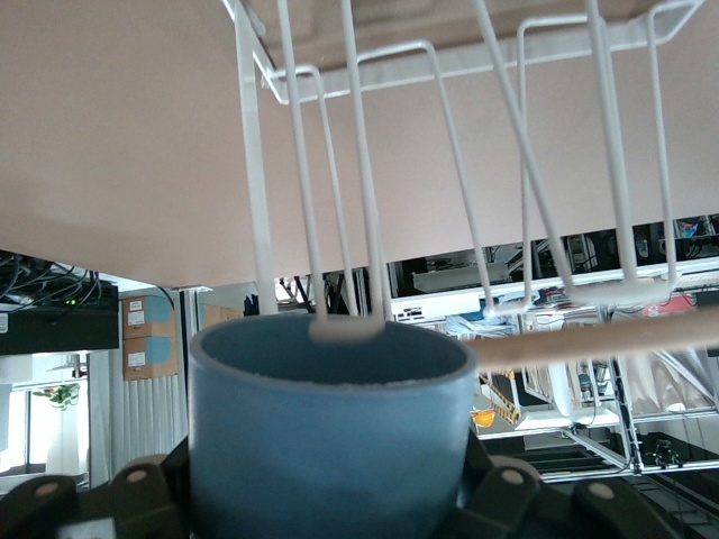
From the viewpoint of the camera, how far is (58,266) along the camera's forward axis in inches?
24.21

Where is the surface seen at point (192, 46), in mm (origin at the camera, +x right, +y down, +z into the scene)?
(-89, -119, 225)

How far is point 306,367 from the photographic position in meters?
0.14

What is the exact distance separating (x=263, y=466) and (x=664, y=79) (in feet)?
1.23

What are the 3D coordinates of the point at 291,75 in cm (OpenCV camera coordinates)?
(-3.7, -10.3, 22.4)

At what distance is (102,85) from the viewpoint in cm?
24.6

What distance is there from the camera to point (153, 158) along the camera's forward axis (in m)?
0.34

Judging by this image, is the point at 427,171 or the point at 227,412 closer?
the point at 227,412

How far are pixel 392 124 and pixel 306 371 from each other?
240 millimetres

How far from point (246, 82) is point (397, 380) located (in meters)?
0.15

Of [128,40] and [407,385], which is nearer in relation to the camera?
[407,385]

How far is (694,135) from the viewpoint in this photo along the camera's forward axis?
419mm

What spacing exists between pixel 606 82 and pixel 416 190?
0.871 ft

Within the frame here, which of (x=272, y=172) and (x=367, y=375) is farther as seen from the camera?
(x=272, y=172)

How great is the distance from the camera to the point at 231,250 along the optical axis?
2.093 feet

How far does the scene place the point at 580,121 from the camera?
1.190ft

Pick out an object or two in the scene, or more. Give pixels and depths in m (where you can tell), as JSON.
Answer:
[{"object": "wooden rod", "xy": [607, 340], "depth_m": 0.154}, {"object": "cup", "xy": [331, 439], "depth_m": 0.082}, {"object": "rack", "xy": [460, 168]}, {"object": "brown worktop", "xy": [125, 147], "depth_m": 0.316}]

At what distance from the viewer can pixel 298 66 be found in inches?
9.68
